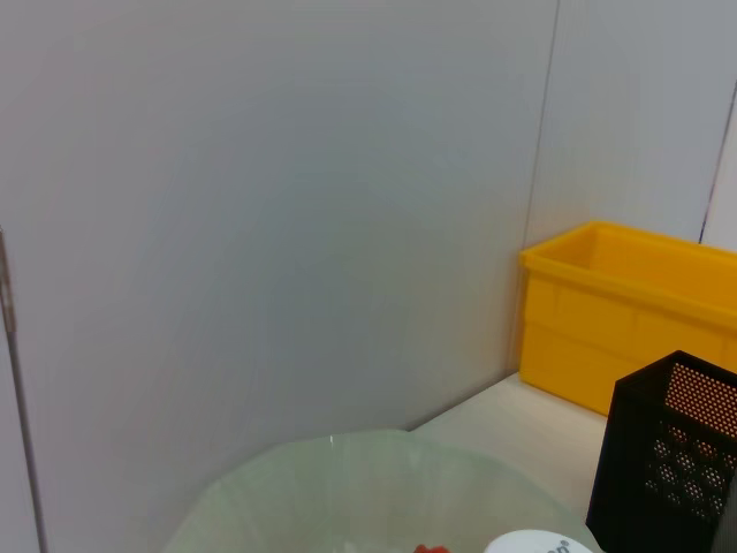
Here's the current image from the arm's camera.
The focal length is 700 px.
[request] Determine whether the yellow trash can seen at column 622, row 307 or the point seen at column 369, row 479 is closer to the camera.
[reply] The point seen at column 369, row 479.
[request] Range to the spot at pixel column 464, row 469 in centimeters? A rough figure will do.
[reply] 42 cm.
[request] Order the spot at pixel column 159, row 250 and the spot at pixel column 443, row 455 by distance to the camera: which is closest?
[reply] The spot at pixel column 159, row 250.
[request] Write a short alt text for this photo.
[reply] A pale green dish, a black mesh holder and a yellow bin in front of plain light-coloured panels.
[request] Give me the depth of the spot at pixel column 44, row 96. Report lengths in centimeters. A rough figure will do.
[reply] 27 cm.
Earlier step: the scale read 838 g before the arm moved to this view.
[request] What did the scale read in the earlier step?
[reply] 838 g
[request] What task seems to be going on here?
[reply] It may be a tabletop pick-and-place or sorting task, but the photo doesn't show enough to be sure.
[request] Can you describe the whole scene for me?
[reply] A pale green, round dish or bowl sits at the bottom of the view, with something red and a round white item at its lower edge. To the right, a black mesh container and a yellow plastic bin stand on a white surface. Plain grey-white panels fill the background.
